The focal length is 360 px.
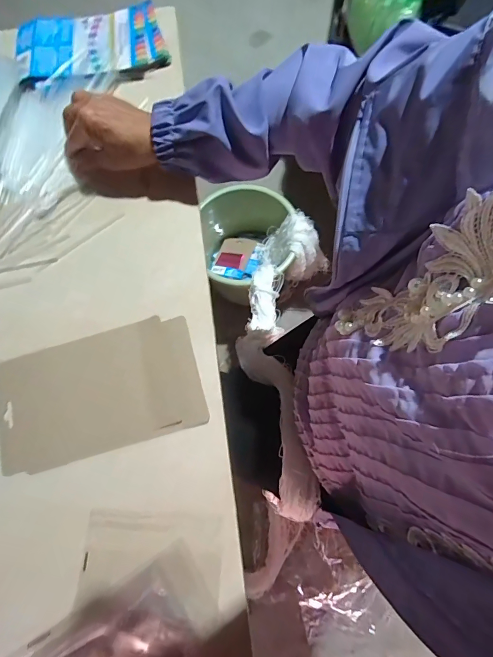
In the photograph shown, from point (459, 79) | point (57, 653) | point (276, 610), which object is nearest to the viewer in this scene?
point (459, 79)

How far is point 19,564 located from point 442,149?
0.469 meters

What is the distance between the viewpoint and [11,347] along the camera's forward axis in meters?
0.383

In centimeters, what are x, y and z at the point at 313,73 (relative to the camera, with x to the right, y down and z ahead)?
(6.5, -24.6, 34.0)

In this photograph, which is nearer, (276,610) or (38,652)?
(38,652)

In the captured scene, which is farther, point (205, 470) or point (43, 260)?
point (43, 260)

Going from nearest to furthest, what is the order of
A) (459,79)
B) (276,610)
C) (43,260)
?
(459,79)
(43,260)
(276,610)

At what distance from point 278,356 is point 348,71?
1.328 ft

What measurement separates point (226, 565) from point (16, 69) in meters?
0.623

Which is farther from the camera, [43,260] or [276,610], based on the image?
[276,610]

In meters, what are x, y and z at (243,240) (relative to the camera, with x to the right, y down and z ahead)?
(-0.011, -0.295, 1.190)

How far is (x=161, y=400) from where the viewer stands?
0.363m

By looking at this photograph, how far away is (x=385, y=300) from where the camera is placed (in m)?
0.301

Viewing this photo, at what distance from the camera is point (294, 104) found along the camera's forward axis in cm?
34.2

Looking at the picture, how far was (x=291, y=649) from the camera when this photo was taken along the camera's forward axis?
97.5cm

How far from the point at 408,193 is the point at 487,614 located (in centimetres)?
24.5

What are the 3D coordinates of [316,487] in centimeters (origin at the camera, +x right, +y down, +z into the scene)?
(9.7, 21.9, 50.5)

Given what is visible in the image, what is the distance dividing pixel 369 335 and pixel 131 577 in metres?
0.293

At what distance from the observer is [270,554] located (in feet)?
3.340

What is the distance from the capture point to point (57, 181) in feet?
1.434

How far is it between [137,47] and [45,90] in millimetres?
139

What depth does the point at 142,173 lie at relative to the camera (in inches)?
17.71

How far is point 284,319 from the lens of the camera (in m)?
1.160
